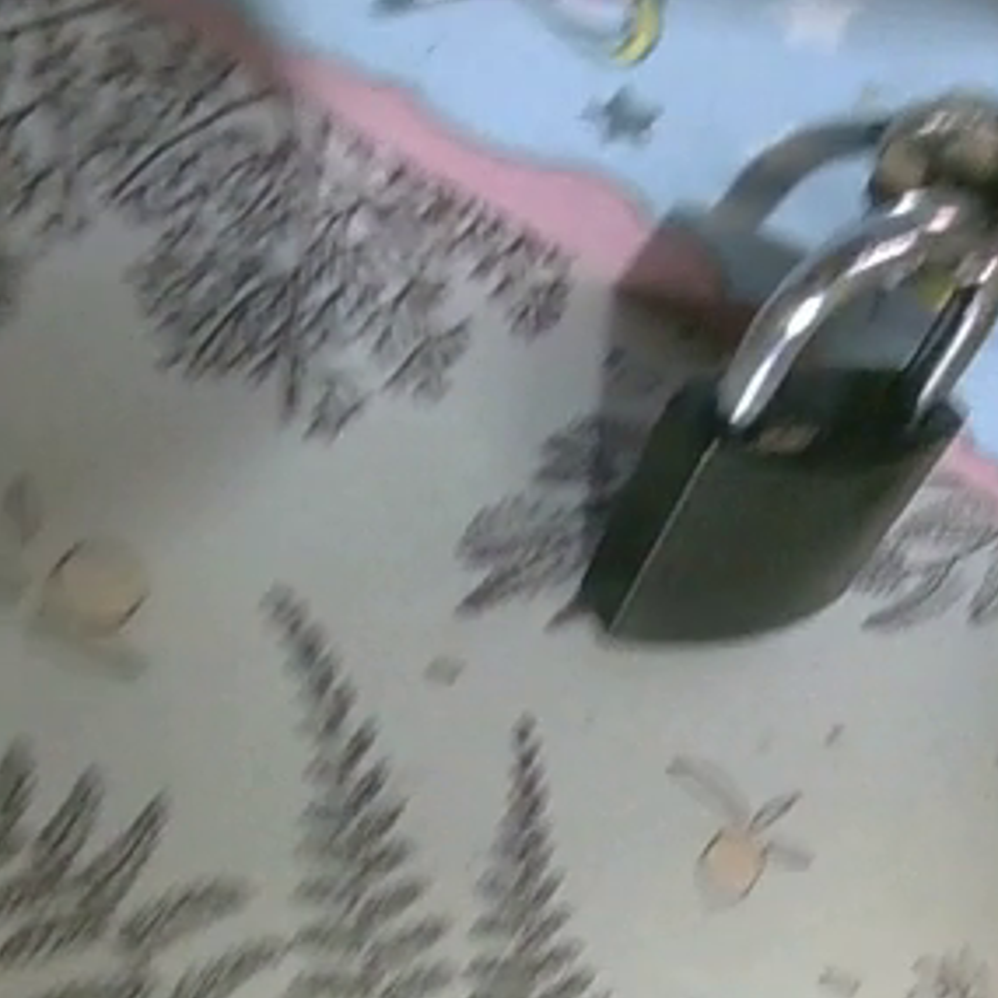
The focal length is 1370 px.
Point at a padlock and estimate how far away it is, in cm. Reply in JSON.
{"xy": [772, 484], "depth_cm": 12.2}
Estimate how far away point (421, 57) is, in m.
0.12
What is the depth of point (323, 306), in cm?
12.9
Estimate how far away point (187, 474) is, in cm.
12.1
